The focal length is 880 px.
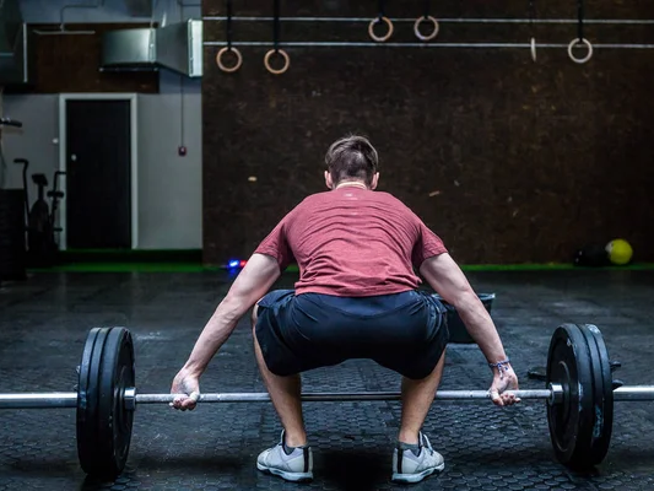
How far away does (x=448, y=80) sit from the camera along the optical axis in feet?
26.0

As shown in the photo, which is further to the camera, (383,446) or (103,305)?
(103,305)

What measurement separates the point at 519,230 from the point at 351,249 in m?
6.27

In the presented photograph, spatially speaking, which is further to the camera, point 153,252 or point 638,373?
point 153,252

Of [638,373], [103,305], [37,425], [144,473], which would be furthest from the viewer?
[103,305]

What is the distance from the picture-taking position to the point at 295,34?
7857mm

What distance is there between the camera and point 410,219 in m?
2.14

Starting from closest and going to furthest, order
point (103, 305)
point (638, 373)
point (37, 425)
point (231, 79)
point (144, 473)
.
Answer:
point (144, 473) → point (37, 425) → point (638, 373) → point (103, 305) → point (231, 79)

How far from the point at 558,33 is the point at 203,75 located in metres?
3.22

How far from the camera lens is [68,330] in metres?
4.49

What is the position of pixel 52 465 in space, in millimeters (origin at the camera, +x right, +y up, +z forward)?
(-702, -563, 2265)

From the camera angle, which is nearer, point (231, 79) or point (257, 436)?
point (257, 436)

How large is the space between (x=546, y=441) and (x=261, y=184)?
18.8ft

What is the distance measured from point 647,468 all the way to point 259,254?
1119 millimetres

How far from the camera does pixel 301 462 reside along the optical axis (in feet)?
6.89

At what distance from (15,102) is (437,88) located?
14.6 feet

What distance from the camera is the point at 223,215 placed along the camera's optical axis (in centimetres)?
797

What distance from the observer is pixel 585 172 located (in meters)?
8.05

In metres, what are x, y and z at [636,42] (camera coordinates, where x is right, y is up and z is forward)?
(2.82, 1.85, 7.99)

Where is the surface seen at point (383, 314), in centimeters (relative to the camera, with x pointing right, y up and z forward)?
(12, -15, 194)

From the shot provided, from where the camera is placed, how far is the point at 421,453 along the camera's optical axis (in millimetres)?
2116

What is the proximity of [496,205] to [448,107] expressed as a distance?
99cm

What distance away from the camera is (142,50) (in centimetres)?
854
